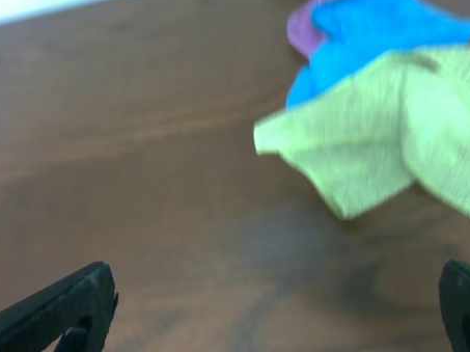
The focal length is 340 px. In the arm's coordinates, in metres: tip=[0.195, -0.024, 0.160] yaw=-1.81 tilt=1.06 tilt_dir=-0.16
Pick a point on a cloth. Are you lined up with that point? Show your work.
Cloth: at (465, 119)
Where the gripper would land if lowered straight down: below the picture
Offset right in the picture ~ 0.152 m
Offset up in the picture ~ 0.181 m
Picture right, in the arm's axes = (cos(yaw), sin(yaw)) = (cos(-1.81), sin(-1.81)) = (-0.237, -0.972)
Picture up, in the arm's axes = (-sin(yaw), cos(yaw)) = (0.972, -0.237)
Move = offset right * picture right + offset up * picture up = 0.152 * (-0.237, -0.972) + 0.181 * (0.972, -0.237) = (0.140, -0.191) m
Goal = tip + move = (0.195, -0.024) + (0.140, -0.191) = (0.335, -0.215) m
Distance to move = sqrt(0.140**2 + (-0.191)**2) = 0.237 m
Lined up (within 0.02 m)? 0.237 >= 0.02, so no
